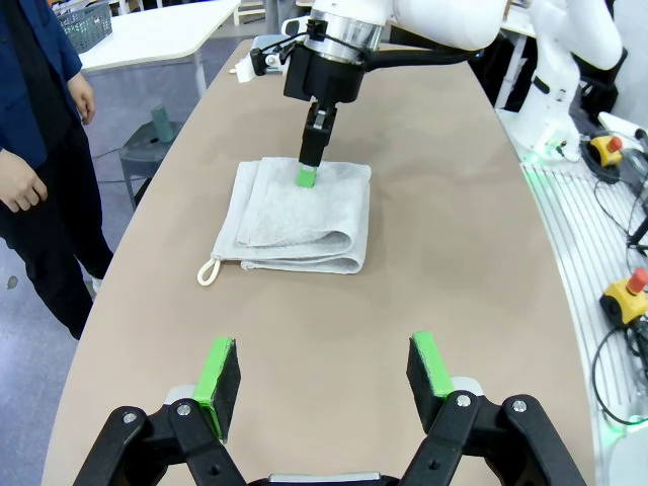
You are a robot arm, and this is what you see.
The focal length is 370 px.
**Question:** Which has the larger depth value, pixel [58, 329] or pixel [189, 183]?
**Answer:** Pixel [58, 329] is further.

**Question:** Quick check: how far is pixel [337, 407] from pixel [189, 183]?
**Answer:** I get 376 mm.

**Question:** distance from camera to pixel [626, 331]?
**Answer:** Looks like 512 mm.

**Question:** How long would a straight line from pixel [626, 331] to pixel [581, 429] be?
**Answer:** Roughly 358 mm.

**Question:** Find the real distance, not the image one, between pixel [54, 369] and pixel [468, 205].
**Answer:** About 1568 mm, straight-line.

